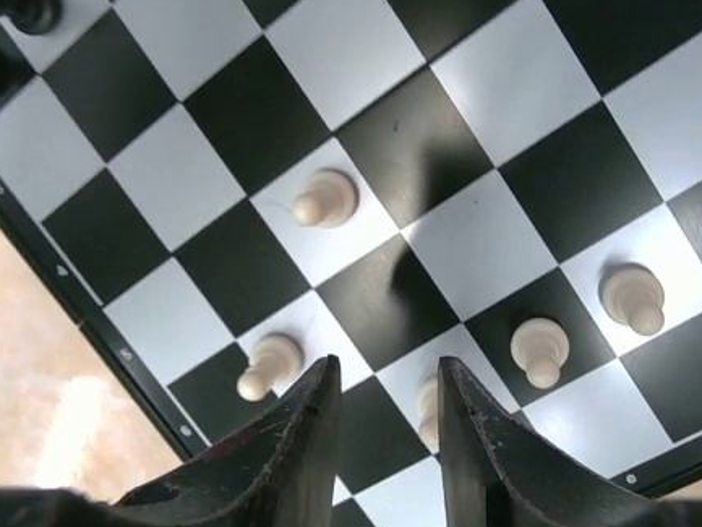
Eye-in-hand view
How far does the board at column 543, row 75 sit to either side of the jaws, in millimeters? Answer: Around 39 mm to the right.
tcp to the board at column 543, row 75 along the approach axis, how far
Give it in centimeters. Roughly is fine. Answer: 6 cm in the pointing direction.
